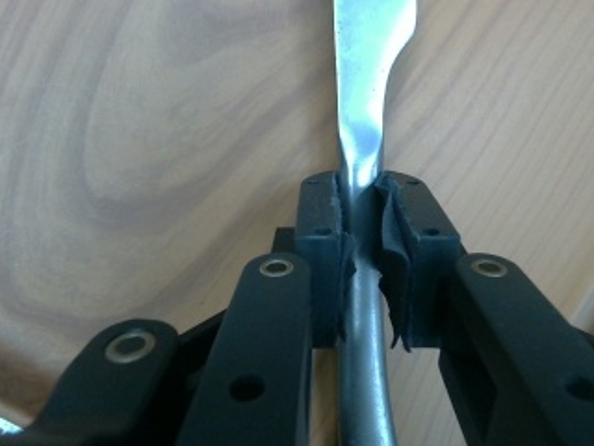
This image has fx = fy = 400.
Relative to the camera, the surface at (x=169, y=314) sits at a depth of eleven centimetres.
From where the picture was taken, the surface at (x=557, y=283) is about twelve centimetres away.
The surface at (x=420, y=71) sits eleven centimetres from the camera.
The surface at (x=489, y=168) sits eleven centimetres from the camera.
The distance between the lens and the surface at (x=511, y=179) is twelve centimetres.
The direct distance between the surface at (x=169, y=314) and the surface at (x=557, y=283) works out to twelve centimetres.
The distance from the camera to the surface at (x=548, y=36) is twelve centimetres.
